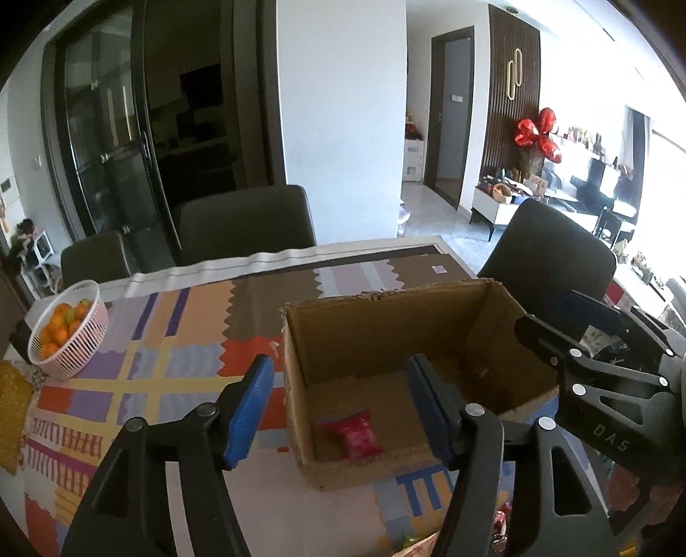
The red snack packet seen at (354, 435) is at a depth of 10 in.
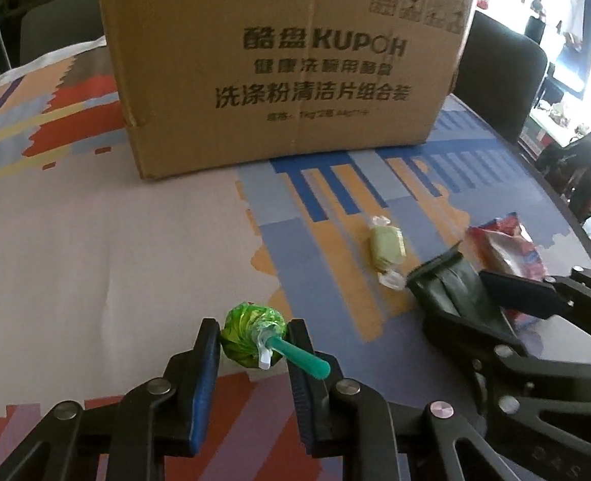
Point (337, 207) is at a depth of 8 in.
